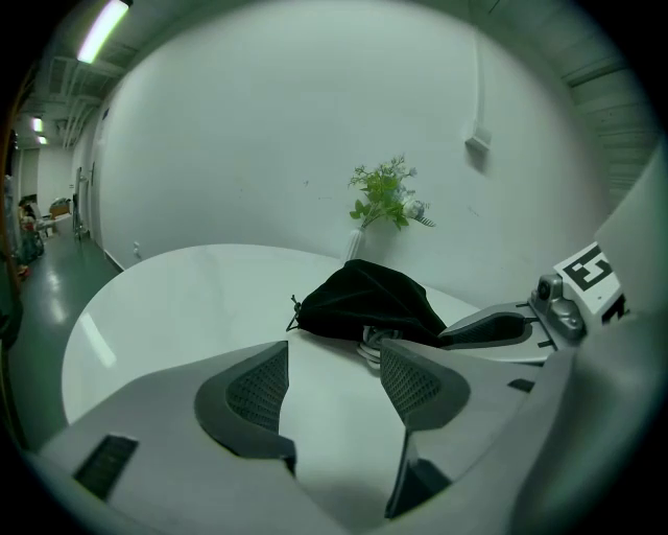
Operator: does point [404, 182] exceed 100 cm in distance from the camera
Format: JSON
Robot: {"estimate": false}
Operator: Need the farther of point [473, 237] and point [193, 240] from the camera. Format: JSON
Robot: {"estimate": "point [193, 240]"}
Operator: How do point [375, 162] and point [268, 203] compare, which is closer to the camera? Format: JSON
Robot: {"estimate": "point [375, 162]"}
Operator: Between point [397, 250] and point [404, 182], how far is it in cm? Format: JSON
Robot: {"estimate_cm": 23.2}
Operator: please estimate depth for point [397, 250]
Report lengths in cm. Format: JSON
Robot: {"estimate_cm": 53.0}
Operator: Length of the straight line joining point [326, 260] and point [375, 162] in cm? Format: JSON
Robot: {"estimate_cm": 36.1}
Operator: Estimate the distance from the camera to point [326, 260]. Report lengths in cm. Format: JSON
Robot: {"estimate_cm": 50.0}
